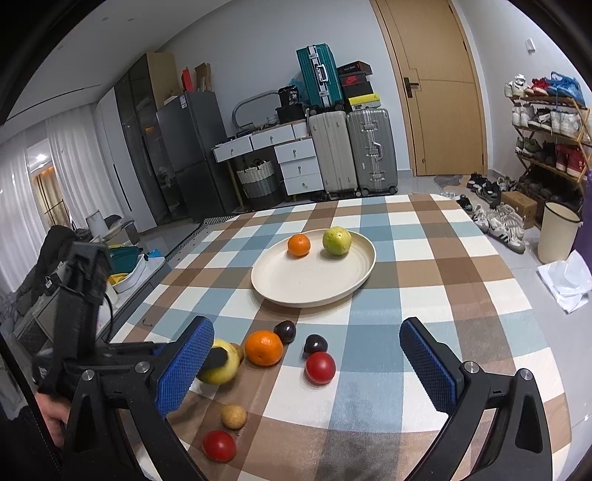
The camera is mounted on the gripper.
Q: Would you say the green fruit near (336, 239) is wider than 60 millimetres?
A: No
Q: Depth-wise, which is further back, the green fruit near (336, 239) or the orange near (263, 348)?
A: The green fruit
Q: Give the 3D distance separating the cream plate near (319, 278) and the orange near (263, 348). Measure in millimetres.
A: About 155 millimetres
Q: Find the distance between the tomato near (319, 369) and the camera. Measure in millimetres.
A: About 193 millimetres
